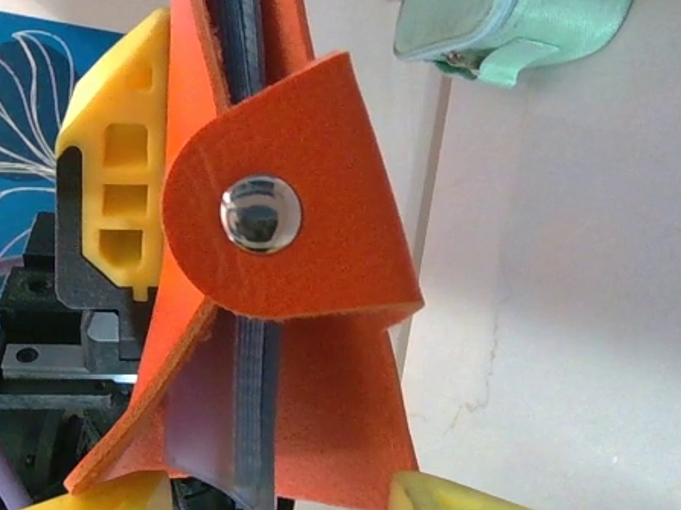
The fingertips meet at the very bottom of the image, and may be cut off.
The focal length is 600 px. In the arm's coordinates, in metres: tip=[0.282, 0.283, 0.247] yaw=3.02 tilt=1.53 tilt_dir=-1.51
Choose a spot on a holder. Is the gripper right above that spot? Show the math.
Holder: pixel (313, 422)
Spot straight below the gripper: (293, 500)
Offset right in the image ~ 0.009 m
Offset up in the image ~ 0.008 m
Image right, in the arm's axes = (cos(yaw), sin(yaw)) = (cos(3.02), sin(3.02)) = (-0.993, 0.121)
Image up, in the arm's axes = (-sin(yaw), cos(yaw)) = (-0.121, -0.993)
Move = offset right * image right + offset up * image up = 0.009 * (-0.993, 0.121) + 0.008 * (-0.121, -0.993) = (-0.010, -0.007) m
Target = tip + move = (0.282, 0.283) + (-0.010, -0.007) = (0.272, 0.276) m
Distance to move = sqrt((-0.010)**2 + (-0.007)**2) = 0.012 m
Lined up (within 0.02 m)? 0.012 < 0.02, so yes
